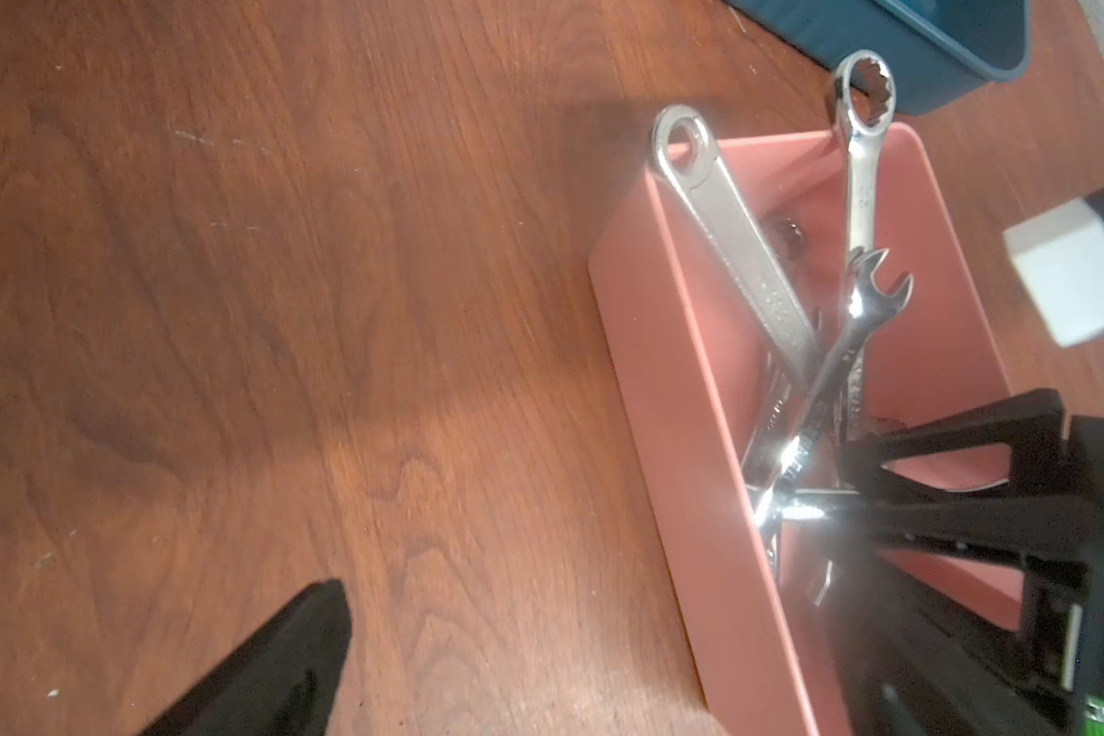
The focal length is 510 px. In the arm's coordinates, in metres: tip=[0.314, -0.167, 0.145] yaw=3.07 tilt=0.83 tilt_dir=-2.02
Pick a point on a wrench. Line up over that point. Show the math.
Wrench: at (698, 179)
Where the gripper would land: (479, 512)
Gap right in the image ≈ 0.057 m
Gap up in the image ≈ 0.111 m
Image right, in the arm's axes = (cos(yaw), sin(yaw)) = (cos(3.07), sin(3.07)) = (-0.997, 0.072)
Image up, in the arm's axes = (-sin(yaw), cos(yaw)) = (-0.072, -0.997)
Move = gap right · image right + gap up · image up = 0.057 · (-0.997, 0.072) + 0.111 · (-0.072, -0.997) = (-0.065, -0.107) m
Target = tip + move = (0.314, -0.167) + (-0.065, -0.107) = (0.249, -0.274) m
Distance to move = √((-0.065)² + (-0.107)²) = 0.125 m
Lined up before moving (within 0.02 m)? 0.125 ≥ 0.02, so no
